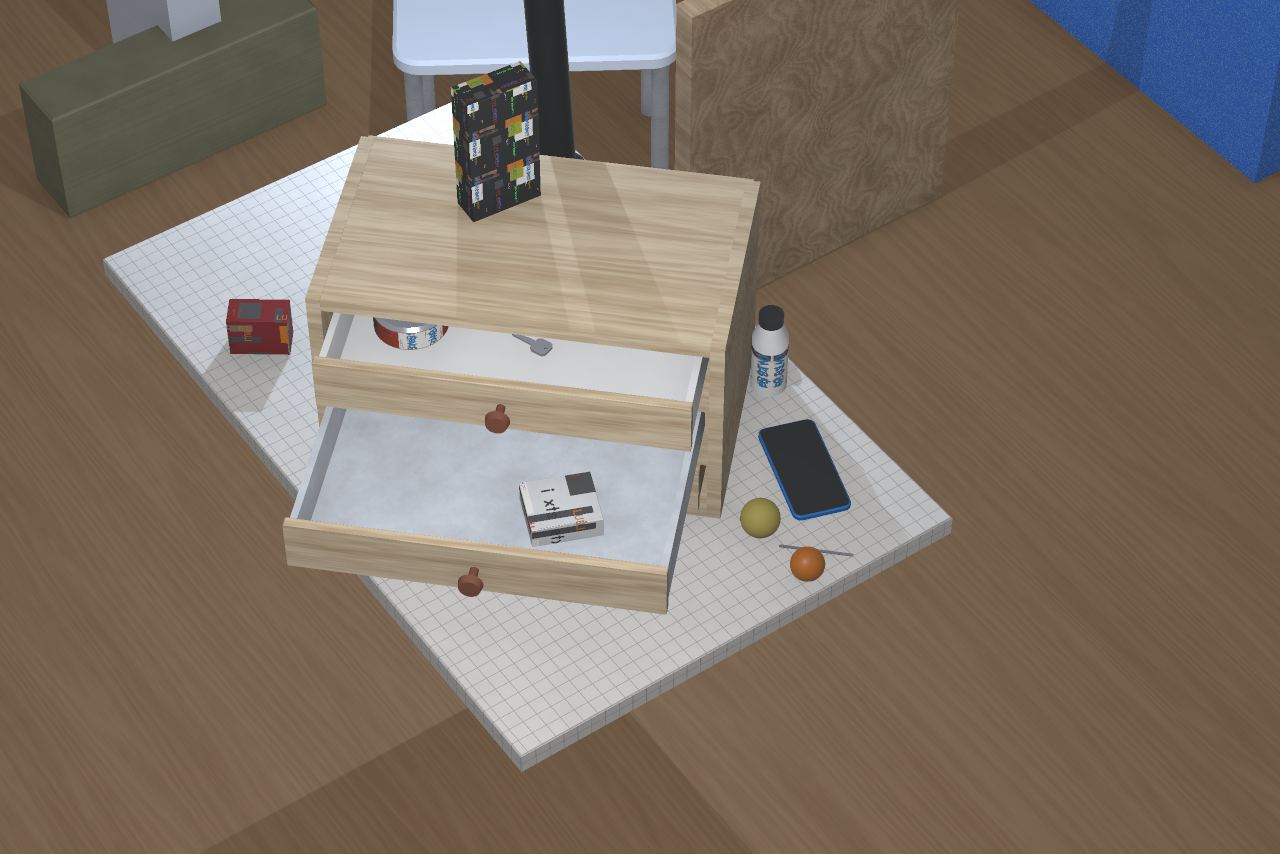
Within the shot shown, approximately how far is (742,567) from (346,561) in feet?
1.511

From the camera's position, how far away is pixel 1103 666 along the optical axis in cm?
451.2

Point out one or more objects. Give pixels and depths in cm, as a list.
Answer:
- phone (804, 469): 359.5 cm

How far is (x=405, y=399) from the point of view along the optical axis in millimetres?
3380

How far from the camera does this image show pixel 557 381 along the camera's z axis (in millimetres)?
3435

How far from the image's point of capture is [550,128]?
12.048ft

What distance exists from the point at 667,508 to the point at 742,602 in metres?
0.143

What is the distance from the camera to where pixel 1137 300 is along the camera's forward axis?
502.7 centimetres

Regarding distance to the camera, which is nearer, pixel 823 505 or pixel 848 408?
pixel 823 505

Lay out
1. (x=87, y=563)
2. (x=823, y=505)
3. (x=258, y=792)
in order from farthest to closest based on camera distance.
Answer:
(x=87, y=563) > (x=258, y=792) > (x=823, y=505)

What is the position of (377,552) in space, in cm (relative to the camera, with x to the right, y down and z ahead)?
(-28.2, 13.5, 332.6)

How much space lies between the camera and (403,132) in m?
4.006

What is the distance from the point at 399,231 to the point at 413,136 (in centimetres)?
54.7

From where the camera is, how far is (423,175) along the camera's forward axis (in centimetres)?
354.0

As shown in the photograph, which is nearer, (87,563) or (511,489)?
(511,489)

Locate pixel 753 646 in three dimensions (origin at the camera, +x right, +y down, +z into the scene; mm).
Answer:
(166, 321, 4537)

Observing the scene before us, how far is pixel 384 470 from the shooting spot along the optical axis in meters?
3.461

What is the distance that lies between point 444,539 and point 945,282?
1.920 m
